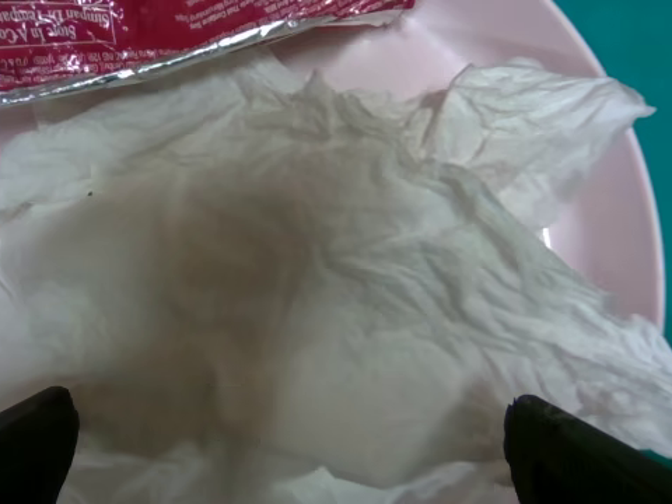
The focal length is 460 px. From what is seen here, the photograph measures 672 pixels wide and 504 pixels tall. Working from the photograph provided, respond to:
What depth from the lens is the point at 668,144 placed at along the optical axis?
135 mm

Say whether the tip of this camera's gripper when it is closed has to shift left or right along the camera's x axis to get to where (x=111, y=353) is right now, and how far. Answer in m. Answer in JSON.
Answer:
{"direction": "left", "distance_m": 0.043}

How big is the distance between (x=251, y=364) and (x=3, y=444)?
0.169 ft

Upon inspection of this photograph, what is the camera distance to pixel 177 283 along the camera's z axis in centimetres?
10.5

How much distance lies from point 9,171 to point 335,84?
0.082 meters

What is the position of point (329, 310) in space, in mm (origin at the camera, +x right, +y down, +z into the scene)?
(-2, 14, 109)

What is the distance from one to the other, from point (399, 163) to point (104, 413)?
0.090m

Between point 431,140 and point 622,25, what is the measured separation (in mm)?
71

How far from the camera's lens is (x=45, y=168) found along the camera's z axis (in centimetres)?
10.0

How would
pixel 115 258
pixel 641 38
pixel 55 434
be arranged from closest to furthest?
pixel 55 434
pixel 115 258
pixel 641 38

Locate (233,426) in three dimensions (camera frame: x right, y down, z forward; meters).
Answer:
(-0.024, 0.041, 0.105)

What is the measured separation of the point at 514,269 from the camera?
0.108 m

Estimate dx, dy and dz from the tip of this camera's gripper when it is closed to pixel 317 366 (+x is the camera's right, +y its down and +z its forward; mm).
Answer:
(5, -7, 13)

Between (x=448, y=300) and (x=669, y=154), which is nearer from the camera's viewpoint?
(x=448, y=300)

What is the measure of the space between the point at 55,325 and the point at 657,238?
13.9cm

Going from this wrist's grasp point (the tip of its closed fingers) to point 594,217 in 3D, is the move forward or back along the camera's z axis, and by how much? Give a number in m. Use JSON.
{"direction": "forward", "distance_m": 0.023}

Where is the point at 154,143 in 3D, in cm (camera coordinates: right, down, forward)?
(-4.4, -2.6, 10.6)

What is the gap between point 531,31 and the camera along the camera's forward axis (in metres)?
0.111

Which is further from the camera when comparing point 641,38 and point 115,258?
point 641,38

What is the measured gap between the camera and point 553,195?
0.114m

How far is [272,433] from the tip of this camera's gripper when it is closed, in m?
0.015

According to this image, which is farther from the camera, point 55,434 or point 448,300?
point 448,300

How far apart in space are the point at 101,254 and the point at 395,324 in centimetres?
7.2

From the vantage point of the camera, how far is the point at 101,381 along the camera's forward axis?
0.101 m

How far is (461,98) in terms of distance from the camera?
0.363ft

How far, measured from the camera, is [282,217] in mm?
107

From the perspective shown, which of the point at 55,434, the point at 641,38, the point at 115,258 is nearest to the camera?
the point at 55,434
